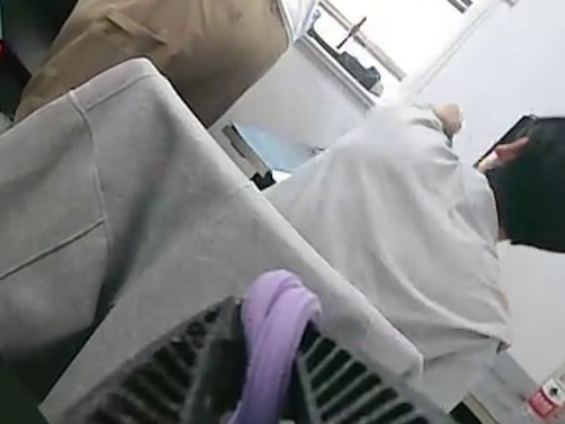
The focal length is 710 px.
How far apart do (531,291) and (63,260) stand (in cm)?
168.2

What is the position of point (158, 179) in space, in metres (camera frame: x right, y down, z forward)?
(-0.127, -0.034, 0.727)

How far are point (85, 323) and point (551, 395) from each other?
1466 millimetres

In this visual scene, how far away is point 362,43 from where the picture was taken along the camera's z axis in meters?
2.56

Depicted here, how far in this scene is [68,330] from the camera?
76.7 centimetres

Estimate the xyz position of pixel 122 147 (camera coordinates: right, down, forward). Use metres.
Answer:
(-0.168, -0.068, 0.746)

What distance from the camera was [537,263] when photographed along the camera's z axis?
2108mm

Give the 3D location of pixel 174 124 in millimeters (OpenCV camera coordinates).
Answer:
(-110, -89, 718)

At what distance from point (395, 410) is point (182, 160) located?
0.63 meters

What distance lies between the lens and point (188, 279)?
0.72 m

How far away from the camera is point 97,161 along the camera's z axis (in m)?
0.76

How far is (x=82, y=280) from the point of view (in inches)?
29.73

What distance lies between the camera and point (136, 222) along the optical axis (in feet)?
2.42

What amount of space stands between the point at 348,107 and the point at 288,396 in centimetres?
251.4

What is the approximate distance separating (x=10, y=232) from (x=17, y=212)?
0.02 meters

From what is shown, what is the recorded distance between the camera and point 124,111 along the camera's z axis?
74.3cm

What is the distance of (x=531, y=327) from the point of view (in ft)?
6.93
